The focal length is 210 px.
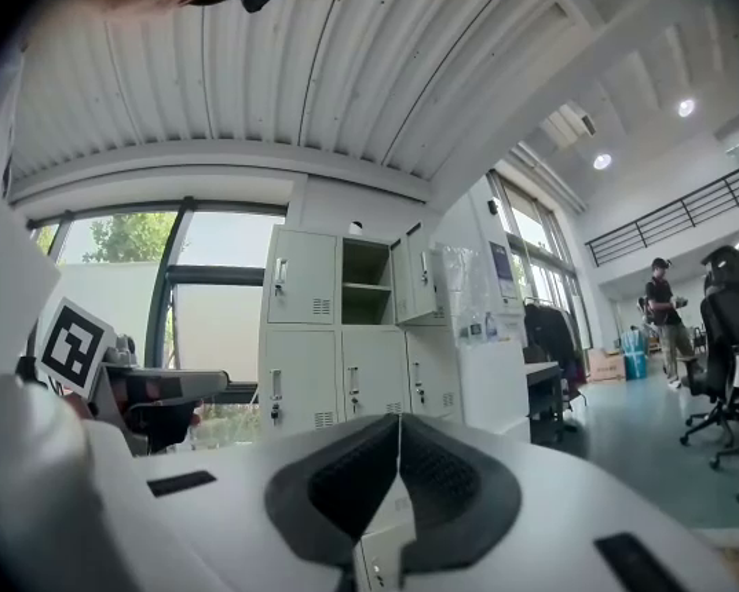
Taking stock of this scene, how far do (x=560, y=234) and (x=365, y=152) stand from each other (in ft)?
17.423

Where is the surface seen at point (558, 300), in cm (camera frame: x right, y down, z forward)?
(332.1, 2.9, 281.1)

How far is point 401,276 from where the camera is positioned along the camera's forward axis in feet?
3.157

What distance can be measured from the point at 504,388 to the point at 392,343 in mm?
727

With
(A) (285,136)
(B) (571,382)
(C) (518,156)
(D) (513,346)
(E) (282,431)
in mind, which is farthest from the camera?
(C) (518,156)

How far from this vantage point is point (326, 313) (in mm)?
860

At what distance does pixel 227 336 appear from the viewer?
53.62 inches

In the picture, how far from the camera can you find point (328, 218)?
5.053ft

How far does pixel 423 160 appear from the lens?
1684mm

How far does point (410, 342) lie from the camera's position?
929 millimetres

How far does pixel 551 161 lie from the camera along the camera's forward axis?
10.477 ft

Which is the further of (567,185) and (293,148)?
(567,185)

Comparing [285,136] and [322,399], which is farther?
[285,136]

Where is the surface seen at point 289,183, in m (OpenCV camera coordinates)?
(-0.654, -0.899, 1.559)

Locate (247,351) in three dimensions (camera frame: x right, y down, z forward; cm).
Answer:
(-88.1, 38.0, 137.1)

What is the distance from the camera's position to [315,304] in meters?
0.857

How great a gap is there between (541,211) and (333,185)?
16.652ft

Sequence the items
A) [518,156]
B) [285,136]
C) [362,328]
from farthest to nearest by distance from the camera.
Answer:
[518,156] → [285,136] → [362,328]

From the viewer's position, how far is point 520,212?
3364 millimetres

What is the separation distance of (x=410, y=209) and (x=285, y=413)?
1.831 meters

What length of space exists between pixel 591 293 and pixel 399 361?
17.232ft

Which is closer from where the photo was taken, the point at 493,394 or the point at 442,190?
the point at 493,394

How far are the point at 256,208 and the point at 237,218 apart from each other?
0.607 feet
